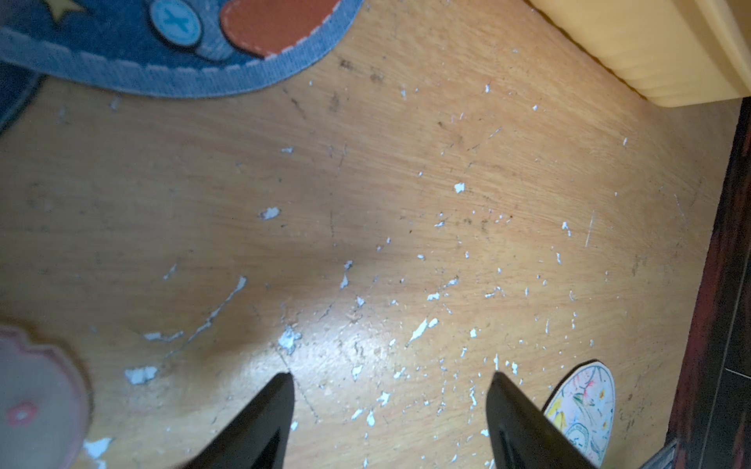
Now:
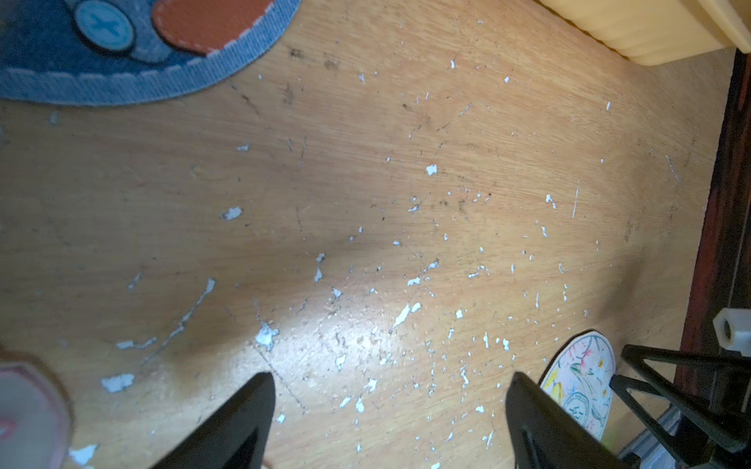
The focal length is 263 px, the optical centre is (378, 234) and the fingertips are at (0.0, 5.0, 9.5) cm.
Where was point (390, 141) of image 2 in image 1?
[424, 156]
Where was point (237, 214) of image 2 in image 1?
[275, 214]
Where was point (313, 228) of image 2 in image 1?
[344, 235]
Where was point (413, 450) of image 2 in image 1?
out of view
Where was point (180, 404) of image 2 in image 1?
[198, 402]
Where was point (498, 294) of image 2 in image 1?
[511, 317]
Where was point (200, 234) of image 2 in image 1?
[237, 231]
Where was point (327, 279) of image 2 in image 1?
[352, 287]
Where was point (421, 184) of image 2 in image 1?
[448, 200]
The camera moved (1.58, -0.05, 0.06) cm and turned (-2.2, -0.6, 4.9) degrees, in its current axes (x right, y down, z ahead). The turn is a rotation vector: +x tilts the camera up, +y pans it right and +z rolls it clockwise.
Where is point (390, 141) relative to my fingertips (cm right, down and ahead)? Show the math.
In image 1: (424, 156)
Lens distortion: small
With the camera's turn undone = (424, 156) rotated by (2.2, 0.6, -4.9) degrees = (420, 141)
Shift in x = 420 - 390 = 30 px
Pixels from centre = 420 - 378 = 42 px
Depth = (focal length * move right - pixels from centre * move ahead) / shift = (263 * 1.58 - 42 * 0.06) / 30 = (415.54 - 2.52) / 30 = 413.02 / 30 = 13.8 cm
Right of the camera: about 0.6 cm
Down from the camera: about -4.6 cm
From the fingertips = (right, down, depth) - fingertips = (0.6, -4.6, 13.8) - (0.0, 5.0, 9.5) = (0.6, -9.6, 4.3) cm
Between the fingers? no
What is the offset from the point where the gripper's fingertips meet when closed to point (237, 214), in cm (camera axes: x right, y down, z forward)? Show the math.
In image 1: (275, 214)
Lens distortion: small
With the camera's turn undone = (275, 214) rotated by (2.2, 0.6, -4.9) degrees = (276, 213)
Shift in x = 276 - 237 = 39 px
Pixels from centre = 276 - 378 = -102 px
Depth = (focal length * move right - pixels from centre * move ahead) / shift = (263 * 1.58 - (-102) * 0.06) / 39 = (415.54 - (-6.12)) / 39 = 421.66 / 39 = 10.8 cm
Right of the camera = (x - centre x) * depth / focal length = (237 - 378) * 10.8 / 263 = -5.8 cm
Down from the camera = (y - centre y) * depth / focal length = (214 - 234) * 10.8 / 263 = -0.8 cm
From the fingertips = (right, down, depth) - fingertips = (-5.8, -0.8, 10.8) - (0.0, 5.0, 9.5) = (-5.8, -5.8, 1.3) cm
Between the fingers? no
